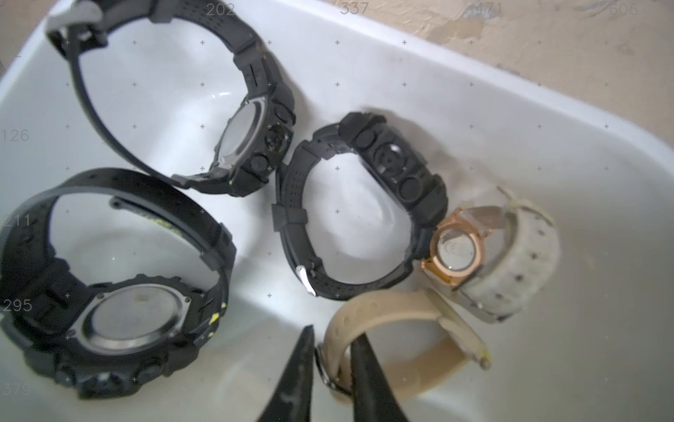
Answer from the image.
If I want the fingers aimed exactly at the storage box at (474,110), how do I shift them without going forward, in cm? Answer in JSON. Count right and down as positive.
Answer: {"right_cm": 5.1, "down_cm": -7.9}
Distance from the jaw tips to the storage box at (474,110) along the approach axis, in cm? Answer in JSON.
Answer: {"answer_cm": 3.0}
